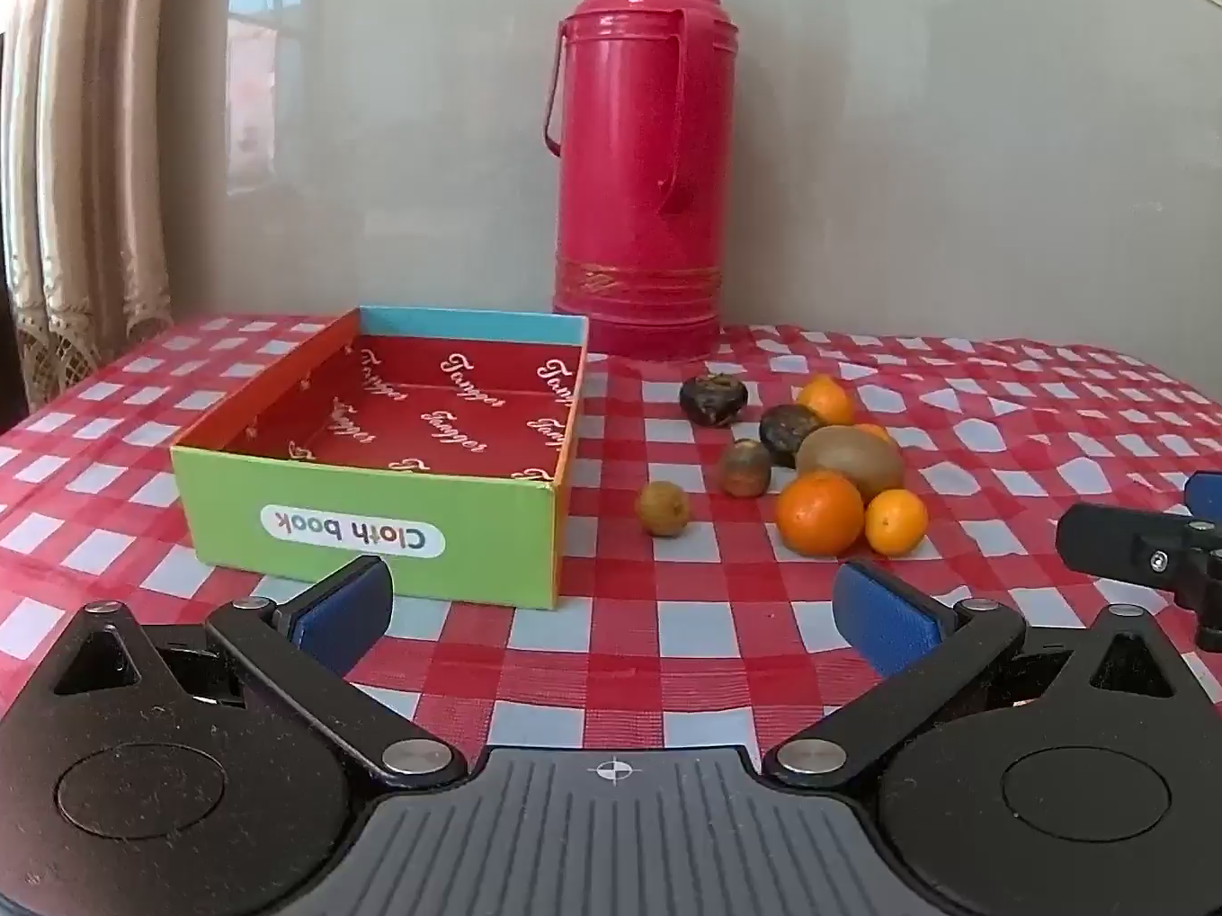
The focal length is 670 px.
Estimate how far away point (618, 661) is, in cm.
23.3
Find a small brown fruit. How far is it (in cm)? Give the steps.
Position in the image: (662, 508)
Opposite edges: (663, 481), (663, 537)
Size in the image = 537 - 481 = 56 px
True size ≈ 2.6 cm
Depth = focal length × true size / size in the image = 670 × 2.6 / 56 = 31.1 cm
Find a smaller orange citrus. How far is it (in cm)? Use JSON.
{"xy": [896, 520], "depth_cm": 28.9}
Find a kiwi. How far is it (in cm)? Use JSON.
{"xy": [867, 459], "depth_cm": 31.4}
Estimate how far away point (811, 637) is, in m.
0.245
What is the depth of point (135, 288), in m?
0.595
